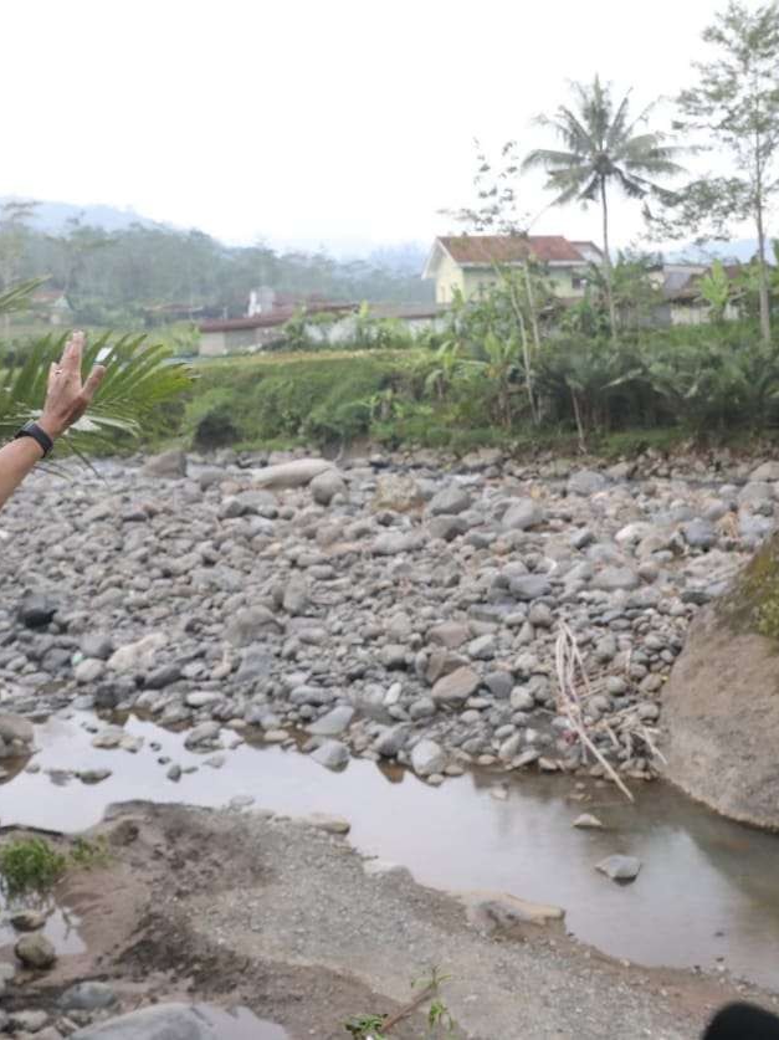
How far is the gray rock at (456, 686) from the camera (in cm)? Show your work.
Opposite edges: (434, 699), (479, 674)
True size ≈ 36.7 cm
Size in the image = √((479 − 434)² + (699 − 674)²) = 51 px
Focal length ≈ 1080 px
Depth = focal length × true size / size in the image = 1080 × 36.7 / 51 = 777.2 cm
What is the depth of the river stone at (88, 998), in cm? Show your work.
Opposite edges: (59, 997), (118, 997)
True size ≈ 22.5 cm
Size in the image = 118 − 59 = 59 px
Depth = focal length × true size / size in the image = 1080 × 22.5 / 59 = 411.9 cm
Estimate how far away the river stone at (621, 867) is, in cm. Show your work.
Opposite edges: (595, 865), (640, 872)
True size ≈ 22.7 cm
Size in the image = √((640 − 595)² + (872 − 865)²) = 46 px
Depth = focal length × true size / size in the image = 1080 × 22.7 / 46 = 533.0 cm
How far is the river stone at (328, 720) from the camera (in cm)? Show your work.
Opposite edges: (313, 735), (353, 707)
True size ≈ 35.2 cm
Size in the image = √((353 − 313)² + (735 − 707)²) = 49 px
Depth = focal length × true size / size in the image = 1080 × 35.2 / 49 = 775.8 cm
